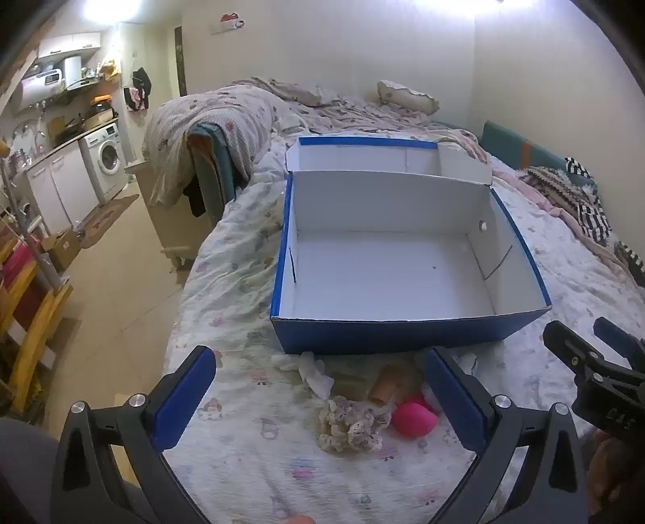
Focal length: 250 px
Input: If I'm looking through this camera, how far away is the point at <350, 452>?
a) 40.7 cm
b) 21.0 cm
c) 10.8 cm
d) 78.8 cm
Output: b
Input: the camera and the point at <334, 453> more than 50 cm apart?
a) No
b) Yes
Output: a
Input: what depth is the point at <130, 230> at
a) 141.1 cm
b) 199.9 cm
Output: a
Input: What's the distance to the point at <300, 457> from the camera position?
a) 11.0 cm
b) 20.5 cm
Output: b
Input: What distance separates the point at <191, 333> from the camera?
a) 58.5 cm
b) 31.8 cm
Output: b
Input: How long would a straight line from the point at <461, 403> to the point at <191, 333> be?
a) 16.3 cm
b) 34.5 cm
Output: b
